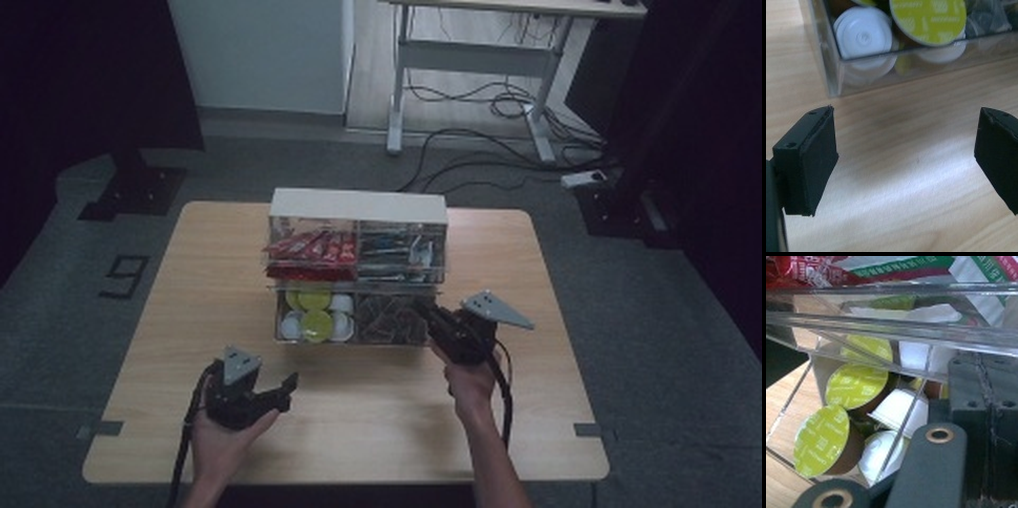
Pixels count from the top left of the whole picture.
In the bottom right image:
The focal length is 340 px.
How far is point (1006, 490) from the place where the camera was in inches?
3.18

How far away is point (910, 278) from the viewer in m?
0.15

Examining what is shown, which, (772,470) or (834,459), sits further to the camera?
(772,470)

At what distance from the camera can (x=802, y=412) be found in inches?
18.92

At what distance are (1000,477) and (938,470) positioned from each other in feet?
0.09

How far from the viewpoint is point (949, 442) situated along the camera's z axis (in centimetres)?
6.9

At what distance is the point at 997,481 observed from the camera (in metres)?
0.08

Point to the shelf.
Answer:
(930, 334)

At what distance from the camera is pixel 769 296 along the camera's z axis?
0.19m

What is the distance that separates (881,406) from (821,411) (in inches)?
1.94

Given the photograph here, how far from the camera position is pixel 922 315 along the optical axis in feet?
0.39

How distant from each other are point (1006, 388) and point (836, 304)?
97 mm

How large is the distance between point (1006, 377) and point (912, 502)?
0.175 feet

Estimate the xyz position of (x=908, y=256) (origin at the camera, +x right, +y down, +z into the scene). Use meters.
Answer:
(0.007, -0.052, 0.137)

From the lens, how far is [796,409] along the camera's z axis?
0.49 meters

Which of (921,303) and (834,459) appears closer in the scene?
(921,303)

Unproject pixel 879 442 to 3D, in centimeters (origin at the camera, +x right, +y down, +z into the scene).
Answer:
(-0.8, 4.3, 24.8)

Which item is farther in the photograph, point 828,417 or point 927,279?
point 828,417
